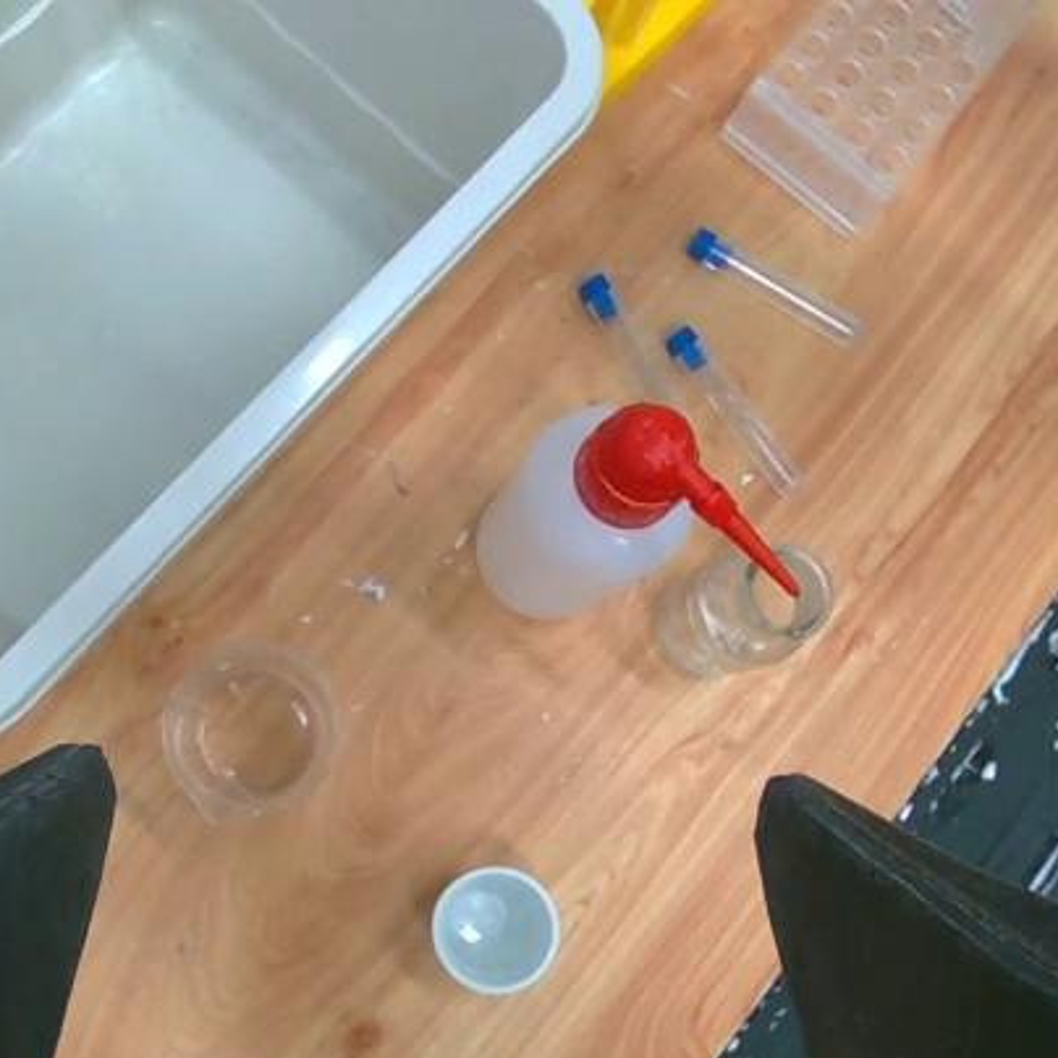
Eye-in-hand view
Q1. Would you say the cup is wider than 8 centimeters?
A: No B: Yes
A1. A

Q2. How far from the camera would you say the cup is?
A: 41.5 centimeters B: 69.6 centimeters C: 24.8 centimeters
A2. A

